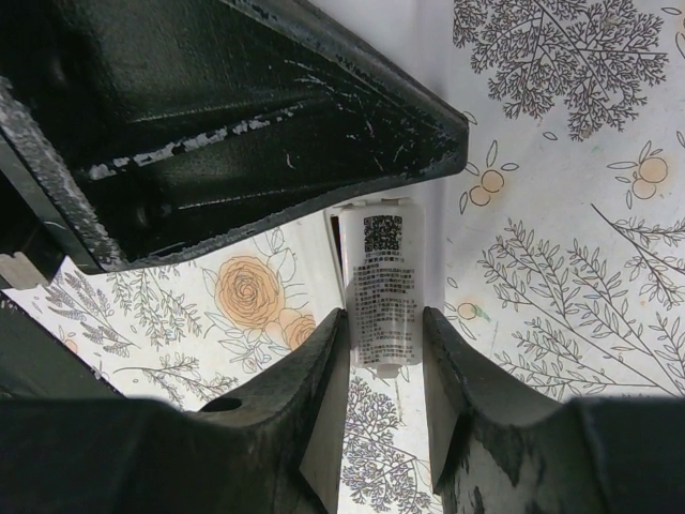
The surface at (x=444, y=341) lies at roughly 11 cm from the camera.
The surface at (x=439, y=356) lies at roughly 10 cm from the camera.
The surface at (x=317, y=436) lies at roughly 8 cm from the camera.
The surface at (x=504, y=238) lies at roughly 19 cm from the camera.
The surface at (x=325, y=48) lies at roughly 9 cm from the camera.
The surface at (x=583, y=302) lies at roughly 19 cm from the camera.
